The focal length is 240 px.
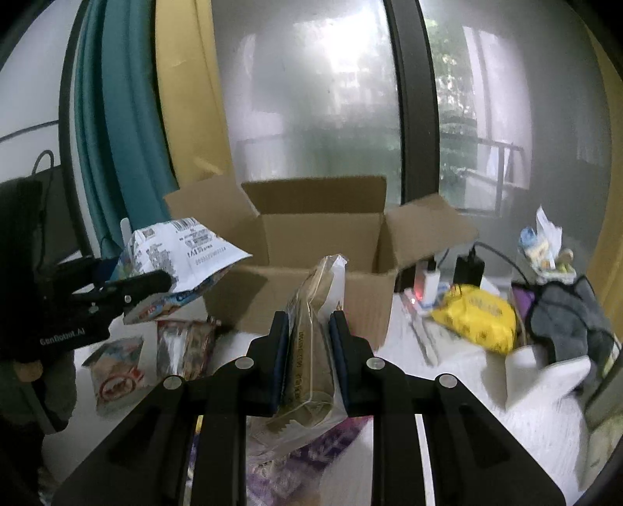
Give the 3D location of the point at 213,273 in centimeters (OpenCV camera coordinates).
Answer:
(-7.3, 1.5, 17.6)

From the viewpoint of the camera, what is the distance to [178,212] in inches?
12.70

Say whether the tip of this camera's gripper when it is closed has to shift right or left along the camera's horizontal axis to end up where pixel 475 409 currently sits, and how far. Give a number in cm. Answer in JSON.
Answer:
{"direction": "right", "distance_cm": 4.7}

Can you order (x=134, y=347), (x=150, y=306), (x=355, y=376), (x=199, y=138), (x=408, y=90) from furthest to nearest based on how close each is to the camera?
(x=199, y=138), (x=408, y=90), (x=134, y=347), (x=150, y=306), (x=355, y=376)

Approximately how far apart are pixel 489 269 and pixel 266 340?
55.6cm

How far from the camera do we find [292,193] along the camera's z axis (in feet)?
1.44

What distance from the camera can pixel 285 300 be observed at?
29.3 cm

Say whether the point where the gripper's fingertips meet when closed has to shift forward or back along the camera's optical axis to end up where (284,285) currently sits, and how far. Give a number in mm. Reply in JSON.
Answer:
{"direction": "forward", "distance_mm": 155}

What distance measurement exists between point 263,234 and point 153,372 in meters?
0.36

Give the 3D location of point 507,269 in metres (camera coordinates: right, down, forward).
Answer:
(0.471, 0.034, 0.424)

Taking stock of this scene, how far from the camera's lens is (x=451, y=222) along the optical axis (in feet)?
0.93

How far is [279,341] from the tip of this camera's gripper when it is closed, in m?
0.04

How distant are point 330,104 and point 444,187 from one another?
0.29 metres

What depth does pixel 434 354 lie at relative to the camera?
270 mm

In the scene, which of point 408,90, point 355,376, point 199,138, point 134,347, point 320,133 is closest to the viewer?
point 355,376

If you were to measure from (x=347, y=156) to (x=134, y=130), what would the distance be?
48.6 centimetres

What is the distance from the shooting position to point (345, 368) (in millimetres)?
75

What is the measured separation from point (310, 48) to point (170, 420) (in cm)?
59.2

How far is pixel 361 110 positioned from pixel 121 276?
49.6cm

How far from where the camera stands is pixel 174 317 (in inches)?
15.59

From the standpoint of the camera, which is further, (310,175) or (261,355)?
(310,175)

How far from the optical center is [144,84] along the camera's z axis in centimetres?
29.7

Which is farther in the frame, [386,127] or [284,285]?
[386,127]

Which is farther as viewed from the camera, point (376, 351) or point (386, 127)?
point (386, 127)

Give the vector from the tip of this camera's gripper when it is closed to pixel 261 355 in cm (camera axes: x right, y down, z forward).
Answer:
(-1.9, 0.1, -4.6)

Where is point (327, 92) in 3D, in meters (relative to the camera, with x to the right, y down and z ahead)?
(0.040, -0.341, 0.423)

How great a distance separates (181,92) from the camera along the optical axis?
0.34 metres
